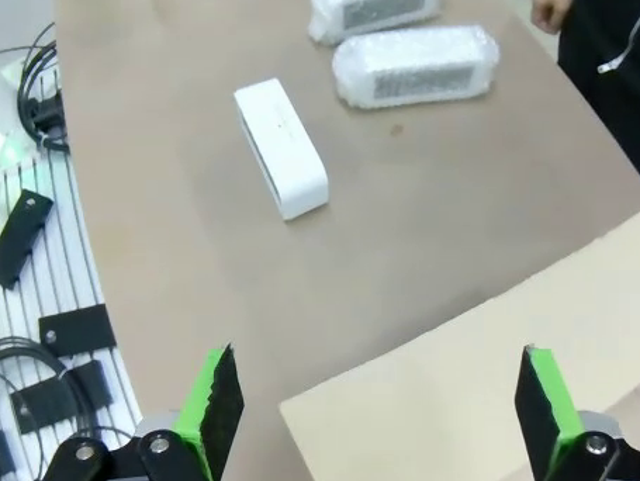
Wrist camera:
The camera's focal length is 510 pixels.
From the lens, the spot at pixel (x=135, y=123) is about 57 centimetres away.
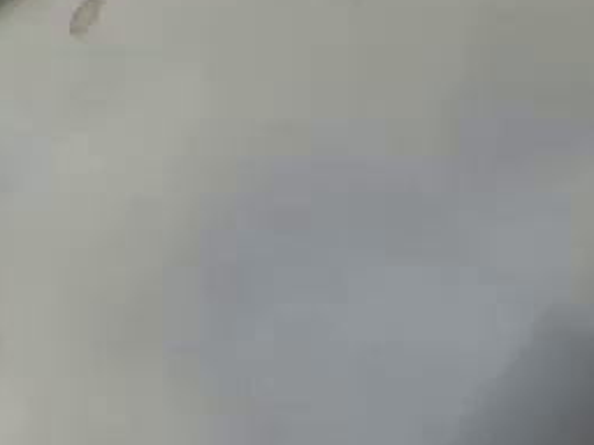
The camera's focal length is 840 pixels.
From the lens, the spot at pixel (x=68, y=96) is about 29 centimetres away.
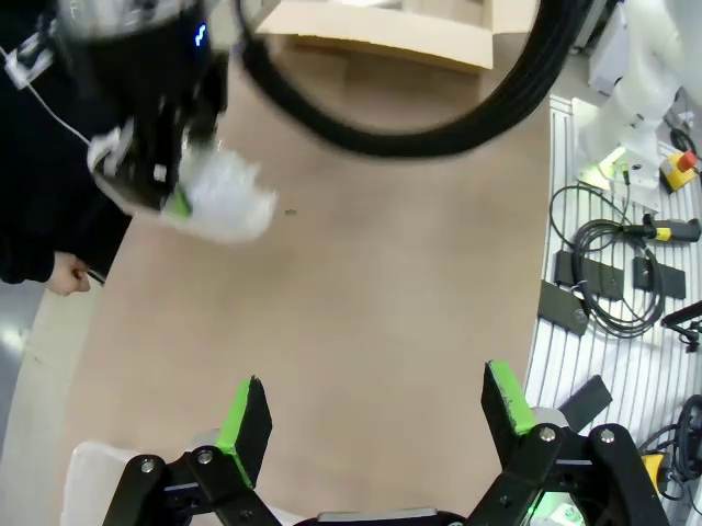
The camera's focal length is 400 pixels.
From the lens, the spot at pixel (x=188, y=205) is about 28 centimetres away.
